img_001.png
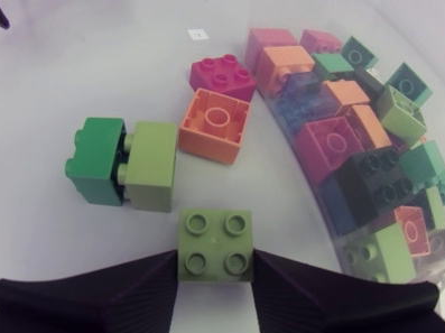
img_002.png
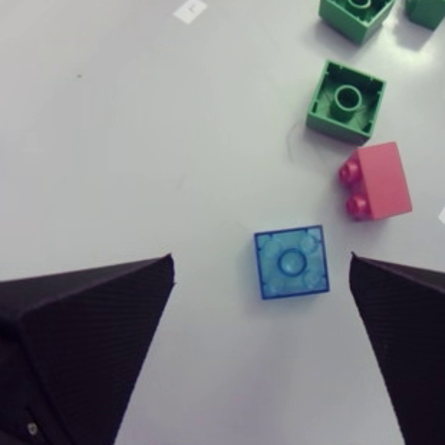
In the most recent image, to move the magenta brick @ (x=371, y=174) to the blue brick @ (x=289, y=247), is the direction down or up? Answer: down
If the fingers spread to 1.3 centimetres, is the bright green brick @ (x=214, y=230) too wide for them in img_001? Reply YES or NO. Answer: YES
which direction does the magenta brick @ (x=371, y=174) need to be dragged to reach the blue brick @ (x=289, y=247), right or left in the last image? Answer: left
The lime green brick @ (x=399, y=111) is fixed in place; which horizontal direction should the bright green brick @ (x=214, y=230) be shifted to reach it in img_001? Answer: right
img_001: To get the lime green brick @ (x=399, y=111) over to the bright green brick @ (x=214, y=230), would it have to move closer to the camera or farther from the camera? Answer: farther
